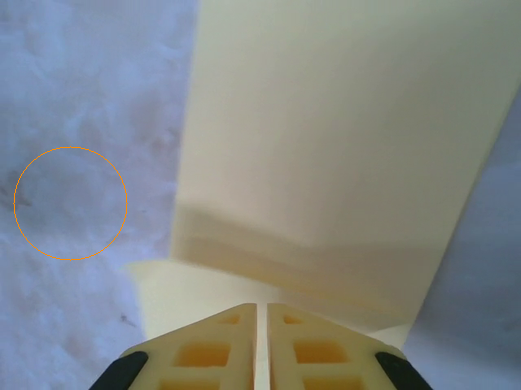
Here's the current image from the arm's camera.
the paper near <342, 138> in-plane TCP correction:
Right by 2.4 centimetres, up by 4.7 centimetres.
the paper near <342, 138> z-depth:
9.4 centimetres.
